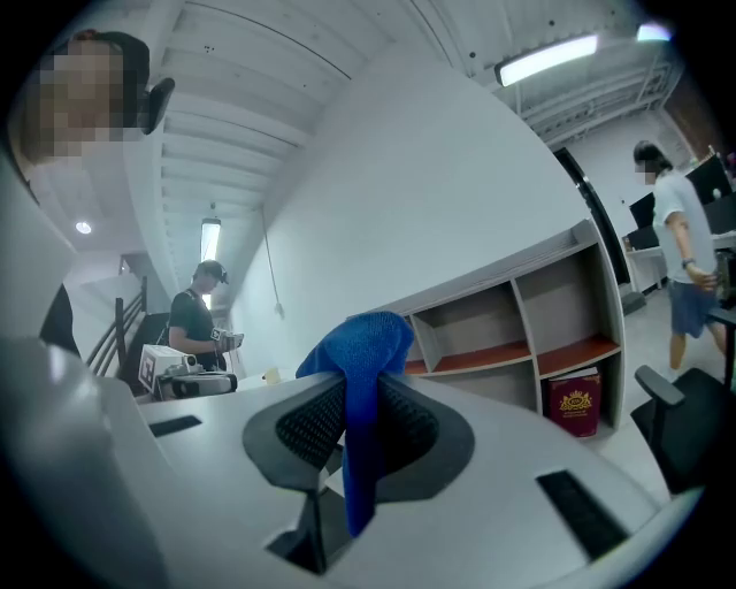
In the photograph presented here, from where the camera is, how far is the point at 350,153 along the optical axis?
33.69 inches

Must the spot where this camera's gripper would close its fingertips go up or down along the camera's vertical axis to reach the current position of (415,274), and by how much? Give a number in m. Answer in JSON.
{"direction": "up", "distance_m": 0.123}

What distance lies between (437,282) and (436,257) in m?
0.096

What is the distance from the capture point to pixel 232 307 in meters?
3.030

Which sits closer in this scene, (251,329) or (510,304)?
(510,304)

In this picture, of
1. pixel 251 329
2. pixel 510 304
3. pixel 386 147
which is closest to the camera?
pixel 510 304

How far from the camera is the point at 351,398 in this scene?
0.098 meters

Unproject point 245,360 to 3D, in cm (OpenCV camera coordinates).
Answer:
(-231.0, 131.5, 277.7)

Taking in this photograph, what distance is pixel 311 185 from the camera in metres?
1.121

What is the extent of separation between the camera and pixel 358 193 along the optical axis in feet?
2.769

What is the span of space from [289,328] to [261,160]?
5.444 feet

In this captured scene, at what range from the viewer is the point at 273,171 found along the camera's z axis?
4.893 feet

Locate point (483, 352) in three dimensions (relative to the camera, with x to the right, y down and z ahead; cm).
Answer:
(38.8, 20.4, 49.7)

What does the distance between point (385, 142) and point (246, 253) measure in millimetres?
2443

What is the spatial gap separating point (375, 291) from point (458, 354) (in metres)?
0.452

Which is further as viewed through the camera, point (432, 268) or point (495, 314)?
point (432, 268)

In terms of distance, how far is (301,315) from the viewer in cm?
130.9

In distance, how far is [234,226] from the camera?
1966 millimetres

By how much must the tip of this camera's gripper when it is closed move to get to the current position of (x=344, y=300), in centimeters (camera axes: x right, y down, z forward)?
(-12.2, 0.0, 86.8)

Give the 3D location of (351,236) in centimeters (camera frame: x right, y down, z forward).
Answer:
(-8.5, -29.5, 90.1)

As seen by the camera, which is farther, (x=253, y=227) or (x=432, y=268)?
(x=253, y=227)

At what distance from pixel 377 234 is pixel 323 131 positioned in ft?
3.352

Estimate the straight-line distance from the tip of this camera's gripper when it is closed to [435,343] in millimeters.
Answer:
595

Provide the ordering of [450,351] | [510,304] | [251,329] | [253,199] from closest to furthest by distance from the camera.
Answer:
[510,304], [450,351], [253,199], [251,329]

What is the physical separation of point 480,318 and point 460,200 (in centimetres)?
42.2

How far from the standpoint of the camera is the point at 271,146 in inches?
47.50

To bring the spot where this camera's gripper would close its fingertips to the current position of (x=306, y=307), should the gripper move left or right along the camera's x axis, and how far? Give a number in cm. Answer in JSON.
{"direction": "left", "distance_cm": 44.4}
